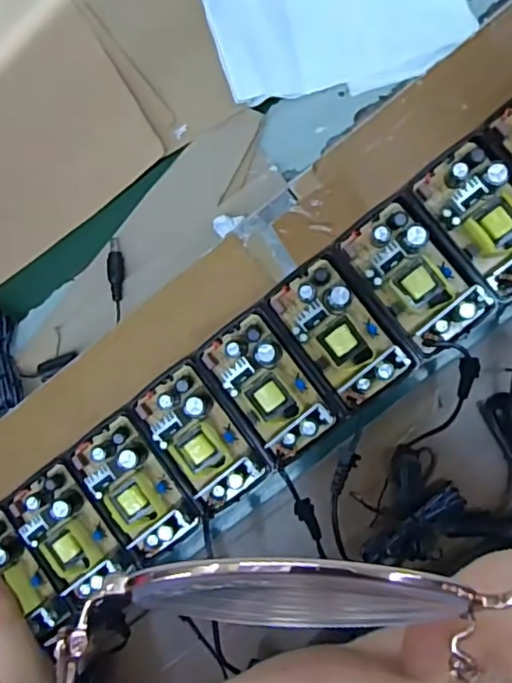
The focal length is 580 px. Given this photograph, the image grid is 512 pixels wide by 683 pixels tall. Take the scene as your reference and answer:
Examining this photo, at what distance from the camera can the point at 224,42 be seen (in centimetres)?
36.3

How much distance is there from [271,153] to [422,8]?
0.408 ft

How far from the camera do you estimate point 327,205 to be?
32.8 centimetres

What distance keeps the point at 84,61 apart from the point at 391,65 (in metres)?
0.20

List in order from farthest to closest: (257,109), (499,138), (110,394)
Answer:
(257,109) > (110,394) > (499,138)

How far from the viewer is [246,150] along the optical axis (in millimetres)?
380

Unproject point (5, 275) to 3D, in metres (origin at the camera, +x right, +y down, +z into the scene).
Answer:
(-0.179, -0.047, 0.416)

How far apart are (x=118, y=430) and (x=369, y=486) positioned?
0.533ft

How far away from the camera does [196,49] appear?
1.308 feet

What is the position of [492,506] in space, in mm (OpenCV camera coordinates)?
(144, 101, 359)

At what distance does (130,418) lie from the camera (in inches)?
13.25

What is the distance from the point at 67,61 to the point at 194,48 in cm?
8.6

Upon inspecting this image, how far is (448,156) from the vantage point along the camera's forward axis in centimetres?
31.6

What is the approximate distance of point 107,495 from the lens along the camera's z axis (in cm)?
32.7

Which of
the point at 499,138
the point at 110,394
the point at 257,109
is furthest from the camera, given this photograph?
the point at 257,109

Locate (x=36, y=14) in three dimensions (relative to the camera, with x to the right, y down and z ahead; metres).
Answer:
(-0.147, -0.219, 0.390)

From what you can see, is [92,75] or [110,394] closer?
[110,394]

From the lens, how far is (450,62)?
1.052 ft

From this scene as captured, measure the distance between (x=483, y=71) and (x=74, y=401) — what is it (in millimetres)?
294

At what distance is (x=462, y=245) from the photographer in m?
0.31

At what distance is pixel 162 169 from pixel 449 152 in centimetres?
18.1

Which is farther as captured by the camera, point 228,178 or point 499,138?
point 228,178

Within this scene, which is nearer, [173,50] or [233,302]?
[233,302]
